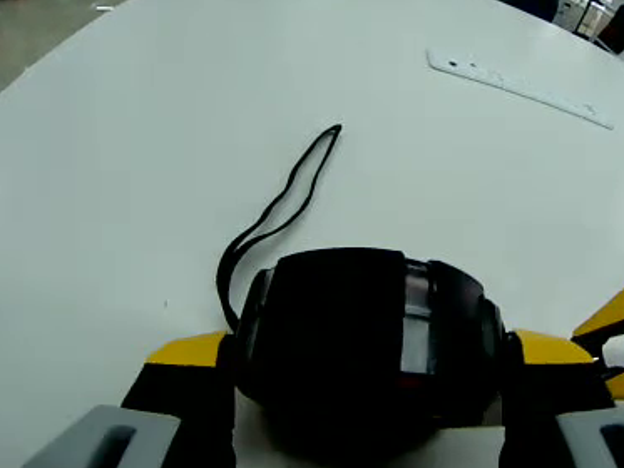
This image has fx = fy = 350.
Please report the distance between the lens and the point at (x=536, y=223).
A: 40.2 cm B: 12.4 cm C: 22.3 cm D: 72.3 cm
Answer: C
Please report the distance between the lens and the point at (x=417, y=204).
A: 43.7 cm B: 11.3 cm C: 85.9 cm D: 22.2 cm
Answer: D
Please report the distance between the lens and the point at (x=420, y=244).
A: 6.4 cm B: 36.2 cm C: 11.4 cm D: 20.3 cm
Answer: D
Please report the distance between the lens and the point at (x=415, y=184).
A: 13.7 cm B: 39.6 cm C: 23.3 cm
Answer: C
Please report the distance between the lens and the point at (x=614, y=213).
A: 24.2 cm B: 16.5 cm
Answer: A
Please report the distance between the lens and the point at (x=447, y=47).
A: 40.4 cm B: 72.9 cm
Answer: A
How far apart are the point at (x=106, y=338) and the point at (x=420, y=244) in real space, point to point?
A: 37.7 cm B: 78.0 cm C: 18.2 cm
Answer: C
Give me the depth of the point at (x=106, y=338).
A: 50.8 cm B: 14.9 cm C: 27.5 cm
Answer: B
